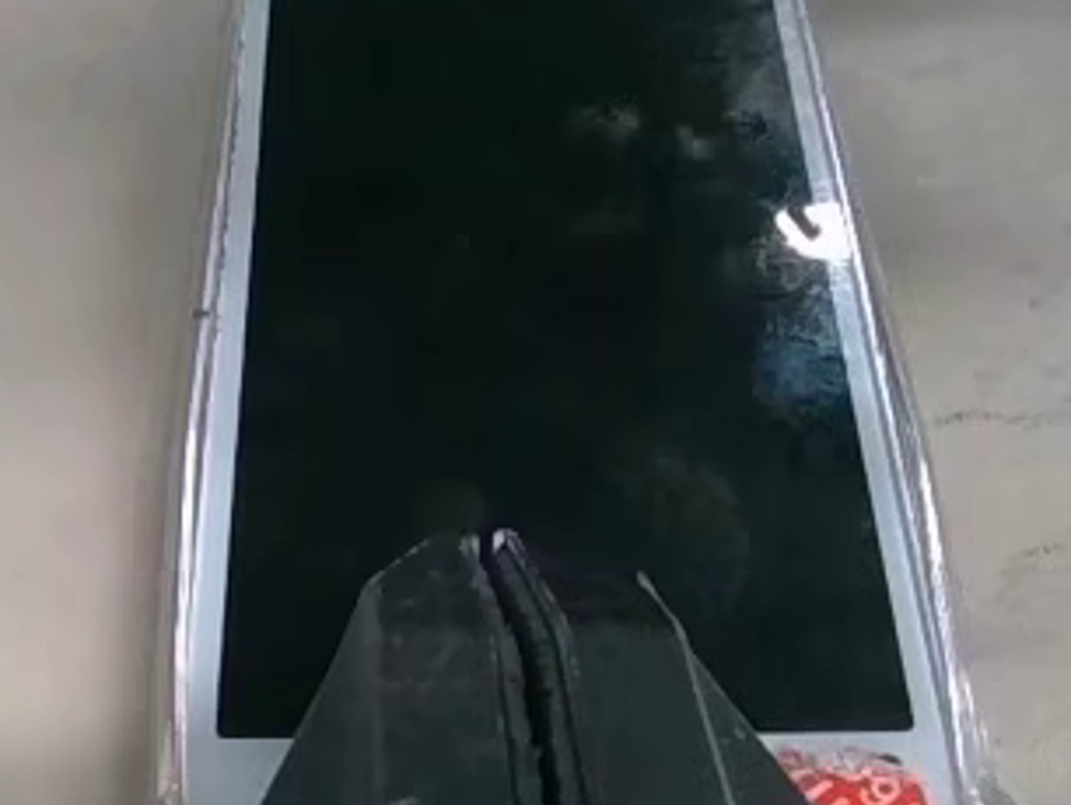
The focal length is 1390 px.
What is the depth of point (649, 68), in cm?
13.7
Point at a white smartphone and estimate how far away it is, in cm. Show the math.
Location: (540, 285)
Endpoints: (192, 384), (912, 421)
Span in the image = √((912 - 192)² + (421 - 384)²) = 721 px
True span ≈ 6.2 cm
Distance = focal length · true span / span in the image = 1390 · 6.2 / 721 = 12.0 cm
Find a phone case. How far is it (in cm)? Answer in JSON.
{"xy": [859, 792], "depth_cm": 10.0}
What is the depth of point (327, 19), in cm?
14.4
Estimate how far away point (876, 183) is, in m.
0.136
